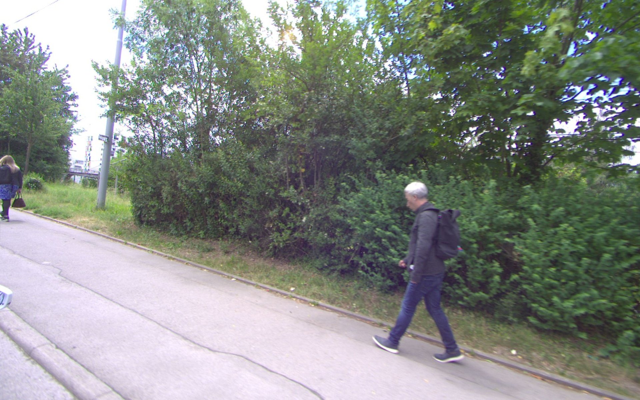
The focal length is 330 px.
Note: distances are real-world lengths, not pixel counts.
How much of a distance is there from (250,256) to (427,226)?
473 centimetres

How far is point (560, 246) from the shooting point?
422 cm

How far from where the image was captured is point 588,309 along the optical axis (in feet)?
12.9

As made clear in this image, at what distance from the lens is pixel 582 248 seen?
154 inches

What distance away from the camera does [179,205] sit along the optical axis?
27.1ft

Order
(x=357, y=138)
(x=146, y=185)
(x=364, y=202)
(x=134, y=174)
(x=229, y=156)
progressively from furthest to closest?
(x=134, y=174) > (x=146, y=185) > (x=229, y=156) > (x=357, y=138) > (x=364, y=202)

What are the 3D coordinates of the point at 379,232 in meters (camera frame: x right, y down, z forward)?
(0.89, 0.35, 5.06)

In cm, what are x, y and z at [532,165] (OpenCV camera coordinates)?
(416, -82, 650)

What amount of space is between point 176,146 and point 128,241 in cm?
274

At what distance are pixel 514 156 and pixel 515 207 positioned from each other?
1.51 m

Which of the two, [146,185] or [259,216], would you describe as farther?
[146,185]

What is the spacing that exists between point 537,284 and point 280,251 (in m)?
4.76

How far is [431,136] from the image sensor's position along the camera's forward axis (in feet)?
18.0

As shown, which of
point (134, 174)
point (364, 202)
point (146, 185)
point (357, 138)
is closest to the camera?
point (364, 202)

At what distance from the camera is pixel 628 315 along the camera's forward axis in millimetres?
3873

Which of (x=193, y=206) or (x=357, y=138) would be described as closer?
(x=357, y=138)

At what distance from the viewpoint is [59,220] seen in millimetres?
9536

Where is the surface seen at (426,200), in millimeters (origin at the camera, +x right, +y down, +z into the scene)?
(1112, -87, 3497)

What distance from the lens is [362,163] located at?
18.6 feet

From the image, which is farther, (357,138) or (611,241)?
(357,138)

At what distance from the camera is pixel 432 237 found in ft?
10.5

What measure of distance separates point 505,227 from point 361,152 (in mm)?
2416

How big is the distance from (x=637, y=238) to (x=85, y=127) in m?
29.4
